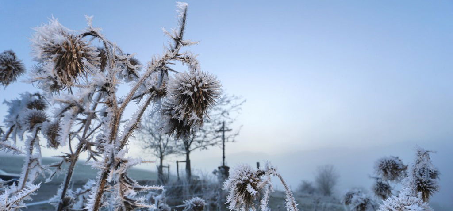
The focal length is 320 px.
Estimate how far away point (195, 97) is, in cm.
20.7
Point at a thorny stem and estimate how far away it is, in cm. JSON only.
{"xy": [29, 159], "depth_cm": 31.8}
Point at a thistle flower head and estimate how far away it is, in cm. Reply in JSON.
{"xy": [63, 53], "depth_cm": 19.3}
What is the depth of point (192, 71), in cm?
21.0
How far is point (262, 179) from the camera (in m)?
0.222
